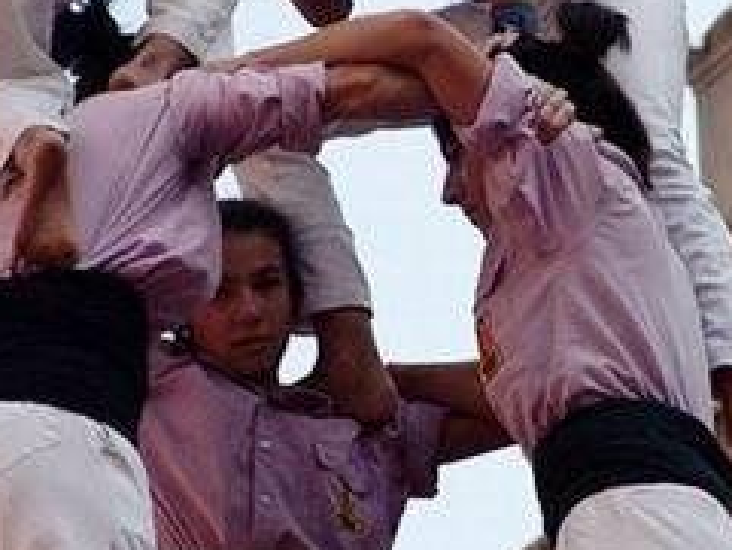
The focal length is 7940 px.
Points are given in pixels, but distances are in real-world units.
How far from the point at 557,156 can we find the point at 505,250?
0.70 ft

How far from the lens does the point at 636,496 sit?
15342 mm

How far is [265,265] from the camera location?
639 inches

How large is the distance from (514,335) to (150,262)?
81cm

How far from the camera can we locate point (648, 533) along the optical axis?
15.3m

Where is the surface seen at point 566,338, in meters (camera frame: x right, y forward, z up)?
(0.39, 15.58, -0.13)

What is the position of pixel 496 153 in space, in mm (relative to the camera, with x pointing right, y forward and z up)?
(257, 15614, 239)

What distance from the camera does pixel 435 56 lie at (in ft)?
50.9

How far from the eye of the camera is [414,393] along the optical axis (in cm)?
1654

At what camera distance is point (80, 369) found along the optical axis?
1518 cm

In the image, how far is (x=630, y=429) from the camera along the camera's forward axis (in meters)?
15.4

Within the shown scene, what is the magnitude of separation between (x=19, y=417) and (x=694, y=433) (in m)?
1.39

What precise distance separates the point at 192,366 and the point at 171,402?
0.10 meters

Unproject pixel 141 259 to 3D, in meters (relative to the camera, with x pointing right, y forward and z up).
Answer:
(-0.43, 15.31, 0.03)

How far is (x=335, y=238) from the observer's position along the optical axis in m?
16.4

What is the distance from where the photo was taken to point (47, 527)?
14.9 m

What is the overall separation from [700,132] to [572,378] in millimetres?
7789

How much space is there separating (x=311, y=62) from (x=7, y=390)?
36.9 inches
